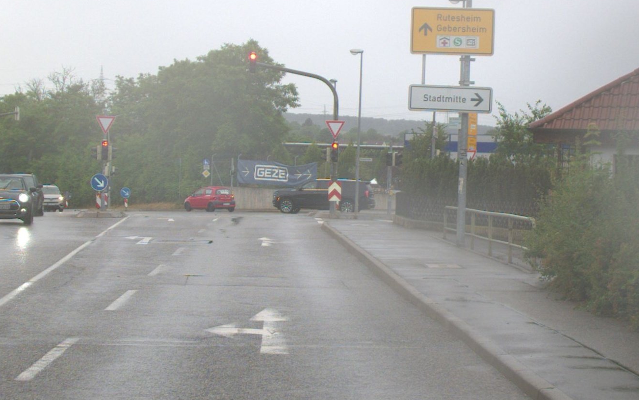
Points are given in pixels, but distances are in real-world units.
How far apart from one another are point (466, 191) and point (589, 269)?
76.1 feet

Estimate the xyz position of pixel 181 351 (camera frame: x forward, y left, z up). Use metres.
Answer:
(13.61, 1.14, -1.24)

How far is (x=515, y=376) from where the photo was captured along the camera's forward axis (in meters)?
12.0

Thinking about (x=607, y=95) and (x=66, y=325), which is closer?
(x=66, y=325)

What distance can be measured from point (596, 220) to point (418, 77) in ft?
45.4

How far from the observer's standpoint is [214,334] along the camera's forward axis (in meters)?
14.8

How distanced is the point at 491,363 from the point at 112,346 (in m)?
3.13

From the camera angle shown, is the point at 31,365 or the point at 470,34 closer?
the point at 31,365

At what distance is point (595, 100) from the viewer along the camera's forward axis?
1518 inches

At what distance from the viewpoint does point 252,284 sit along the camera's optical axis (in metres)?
21.3

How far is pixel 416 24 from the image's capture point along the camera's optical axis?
104ft

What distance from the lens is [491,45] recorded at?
31658 millimetres

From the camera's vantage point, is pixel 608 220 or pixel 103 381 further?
pixel 608 220

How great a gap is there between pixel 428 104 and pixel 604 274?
15258mm

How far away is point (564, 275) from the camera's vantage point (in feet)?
69.0

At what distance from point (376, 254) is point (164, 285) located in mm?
8021

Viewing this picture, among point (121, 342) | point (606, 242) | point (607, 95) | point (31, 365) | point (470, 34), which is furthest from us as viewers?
point (607, 95)

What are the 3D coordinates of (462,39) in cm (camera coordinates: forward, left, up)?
(3168, -275, 305)

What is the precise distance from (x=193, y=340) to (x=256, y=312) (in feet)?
10.2

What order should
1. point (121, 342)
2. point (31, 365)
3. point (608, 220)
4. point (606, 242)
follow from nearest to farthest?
point (31, 365) → point (121, 342) → point (606, 242) → point (608, 220)

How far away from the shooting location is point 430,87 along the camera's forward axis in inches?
1248

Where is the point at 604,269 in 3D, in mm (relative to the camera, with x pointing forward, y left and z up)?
(16663, -2861, -695)

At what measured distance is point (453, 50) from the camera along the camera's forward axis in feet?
104
